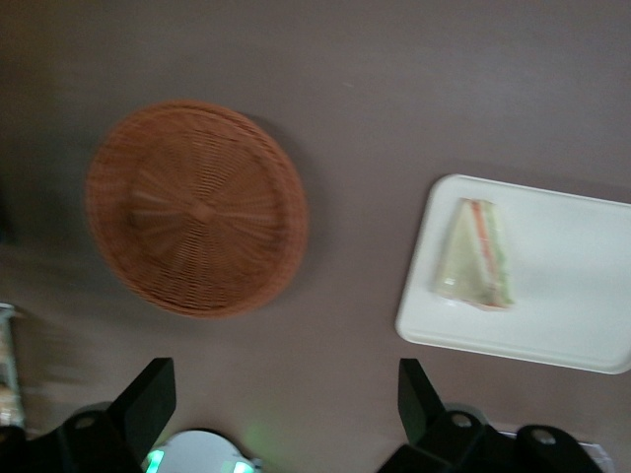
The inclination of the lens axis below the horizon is 72 deg.
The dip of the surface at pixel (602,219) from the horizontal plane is 2 deg.
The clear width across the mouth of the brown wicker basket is 26.9 cm.
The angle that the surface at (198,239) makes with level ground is 2 deg.
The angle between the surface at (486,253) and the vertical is 88 deg.
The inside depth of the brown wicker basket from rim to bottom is 4.7 cm.
